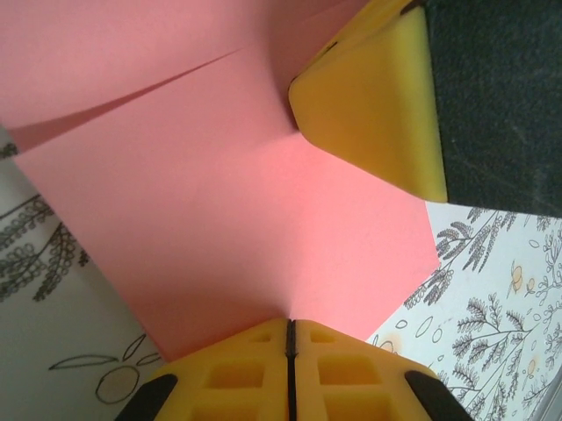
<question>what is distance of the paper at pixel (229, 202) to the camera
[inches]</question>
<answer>3.2 in</answer>
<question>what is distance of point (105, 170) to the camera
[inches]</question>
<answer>2.5 in</answer>
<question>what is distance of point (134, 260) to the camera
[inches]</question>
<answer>2.7 in</answer>
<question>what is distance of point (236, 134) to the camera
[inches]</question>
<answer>3.1 in</answer>
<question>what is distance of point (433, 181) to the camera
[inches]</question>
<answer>2.5 in</answer>
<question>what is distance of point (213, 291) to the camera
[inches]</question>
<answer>3.2 in</answer>
